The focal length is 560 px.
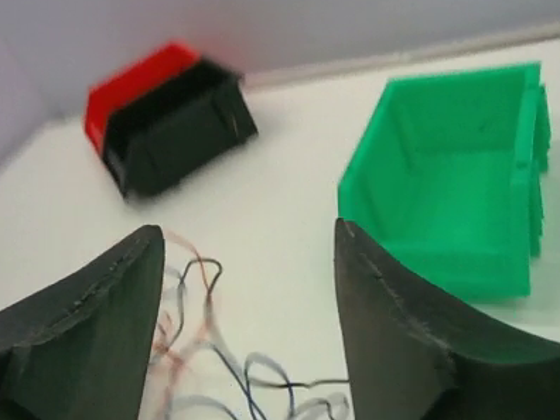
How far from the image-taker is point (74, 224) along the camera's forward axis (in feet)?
2.163

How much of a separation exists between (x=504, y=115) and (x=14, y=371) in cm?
44.2

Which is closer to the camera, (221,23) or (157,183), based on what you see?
(157,183)

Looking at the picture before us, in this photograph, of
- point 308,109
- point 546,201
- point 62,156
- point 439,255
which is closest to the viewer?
point 439,255

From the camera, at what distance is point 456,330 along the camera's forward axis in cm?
8.0

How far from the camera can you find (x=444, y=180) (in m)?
0.468

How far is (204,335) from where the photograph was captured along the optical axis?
0.442 metres

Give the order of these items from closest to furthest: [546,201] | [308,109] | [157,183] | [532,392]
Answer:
[532,392] < [546,201] < [157,183] < [308,109]

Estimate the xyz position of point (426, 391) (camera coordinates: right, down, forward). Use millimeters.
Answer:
(16, 20, 63)

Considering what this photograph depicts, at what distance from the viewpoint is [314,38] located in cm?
72.1

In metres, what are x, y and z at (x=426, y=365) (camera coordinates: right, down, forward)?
(0.016, 0.017, 0.063)

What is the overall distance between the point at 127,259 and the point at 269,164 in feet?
1.602

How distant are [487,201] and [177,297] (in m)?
0.266

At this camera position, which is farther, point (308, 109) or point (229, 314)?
point (308, 109)

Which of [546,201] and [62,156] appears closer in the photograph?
[546,201]

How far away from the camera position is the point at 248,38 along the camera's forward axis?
29.70 inches

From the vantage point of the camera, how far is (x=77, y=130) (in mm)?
902

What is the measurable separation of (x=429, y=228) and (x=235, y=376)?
18.1cm

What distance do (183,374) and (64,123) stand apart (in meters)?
0.712

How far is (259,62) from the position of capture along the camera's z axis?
0.775 metres

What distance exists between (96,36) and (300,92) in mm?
360

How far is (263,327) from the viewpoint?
16.74 inches

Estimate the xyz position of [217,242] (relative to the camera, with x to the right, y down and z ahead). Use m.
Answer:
(-0.059, 0.030, 0.528)
